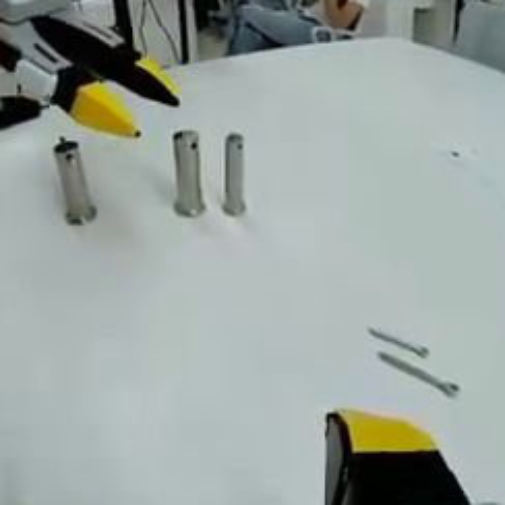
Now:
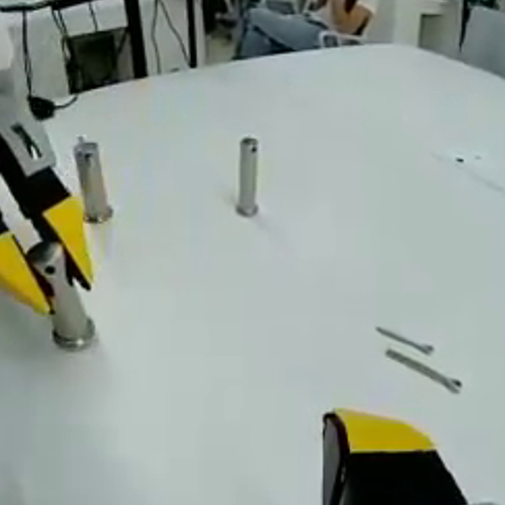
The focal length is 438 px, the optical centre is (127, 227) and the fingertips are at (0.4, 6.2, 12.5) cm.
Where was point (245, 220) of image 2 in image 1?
[231, 219]
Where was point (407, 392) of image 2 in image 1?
[400, 395]
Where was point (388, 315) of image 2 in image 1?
[379, 315]
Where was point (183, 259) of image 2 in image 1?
[168, 259]
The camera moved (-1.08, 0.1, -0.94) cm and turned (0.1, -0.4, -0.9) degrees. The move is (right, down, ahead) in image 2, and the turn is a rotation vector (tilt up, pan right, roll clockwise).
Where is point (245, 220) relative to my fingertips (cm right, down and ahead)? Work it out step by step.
Same point in image 1: (231, 219)
Lens distortion: too large to triangulate
Estimated depth ≈ 34.0 cm
Right of the camera ≈ 9.4 cm
Down from the camera ≈ -0.5 cm
From the fingertips = (right, down, depth) - fingertips = (9.4, -0.5, 34.0) - (0.4, 6.2, 12.5) = (9.0, -6.7, 21.5) cm
Would closing now pinch that exact spot? no
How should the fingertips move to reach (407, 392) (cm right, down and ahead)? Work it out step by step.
Same point in image 1: (400, 395)
Lens distortion: too large to triangulate
Estimated depth ≈ 18.8 cm
Right of the camera ≈ 15.1 cm
Down from the camera ≈ 8.9 cm
From the fingertips = (right, down, depth) - fingertips = (15.1, 8.9, 18.8) - (0.4, 6.2, 12.5) = (14.7, 2.7, 6.3) cm
Would closing now pinch that exact spot? no
